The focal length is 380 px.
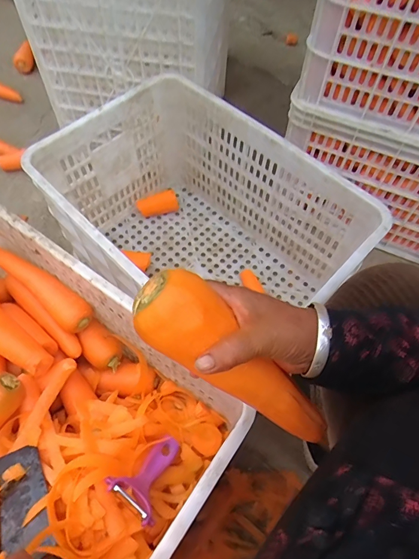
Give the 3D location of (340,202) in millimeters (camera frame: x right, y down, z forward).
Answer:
(203, -119, 587)

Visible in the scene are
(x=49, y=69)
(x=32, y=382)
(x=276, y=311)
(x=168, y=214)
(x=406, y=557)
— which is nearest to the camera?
(x=406, y=557)

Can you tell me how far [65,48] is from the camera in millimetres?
670

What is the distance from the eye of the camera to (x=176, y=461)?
529mm

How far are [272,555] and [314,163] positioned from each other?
1.671 ft

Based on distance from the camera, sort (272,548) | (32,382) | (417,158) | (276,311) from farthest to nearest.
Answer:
(417,158) > (32,382) > (276,311) > (272,548)

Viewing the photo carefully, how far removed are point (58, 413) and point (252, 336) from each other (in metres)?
0.431

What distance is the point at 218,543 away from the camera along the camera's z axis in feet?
1.913

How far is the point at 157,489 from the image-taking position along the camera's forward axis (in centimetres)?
50.3

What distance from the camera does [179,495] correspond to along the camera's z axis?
499mm

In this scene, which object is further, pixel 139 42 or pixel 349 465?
pixel 139 42

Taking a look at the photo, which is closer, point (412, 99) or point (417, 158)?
point (412, 99)

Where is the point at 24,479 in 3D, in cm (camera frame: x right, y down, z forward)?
(-22.5, 24.3, 46.0)

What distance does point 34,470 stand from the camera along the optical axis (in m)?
0.469

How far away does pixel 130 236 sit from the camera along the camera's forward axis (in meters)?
0.834

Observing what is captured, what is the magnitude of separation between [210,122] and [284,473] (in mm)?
619

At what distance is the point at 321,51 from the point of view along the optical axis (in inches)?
22.15

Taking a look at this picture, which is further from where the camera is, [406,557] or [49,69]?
[49,69]

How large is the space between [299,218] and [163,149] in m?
0.336

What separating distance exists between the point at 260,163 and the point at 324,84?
0.506 feet

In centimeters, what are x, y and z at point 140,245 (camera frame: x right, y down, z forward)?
(-15.2, -7.4, 83.0)

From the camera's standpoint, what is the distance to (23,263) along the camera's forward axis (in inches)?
23.36

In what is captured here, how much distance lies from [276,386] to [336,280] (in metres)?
0.232
